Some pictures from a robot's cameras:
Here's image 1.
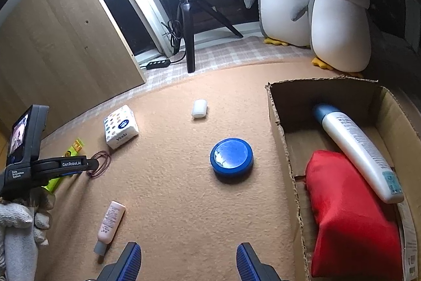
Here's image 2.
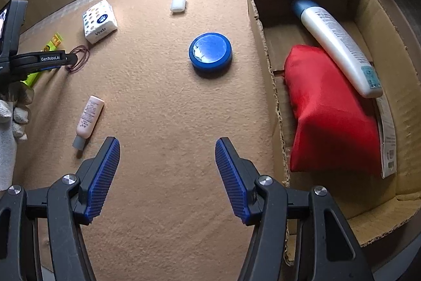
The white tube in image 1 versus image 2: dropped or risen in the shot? dropped
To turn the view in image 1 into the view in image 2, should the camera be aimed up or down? down
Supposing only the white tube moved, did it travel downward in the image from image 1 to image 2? no
